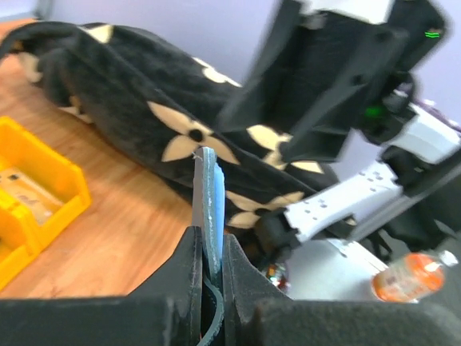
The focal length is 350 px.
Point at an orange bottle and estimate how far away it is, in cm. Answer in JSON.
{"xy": [411, 278], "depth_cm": 83.1}
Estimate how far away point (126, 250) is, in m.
0.587
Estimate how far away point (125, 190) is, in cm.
66.6
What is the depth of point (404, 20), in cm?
28.3
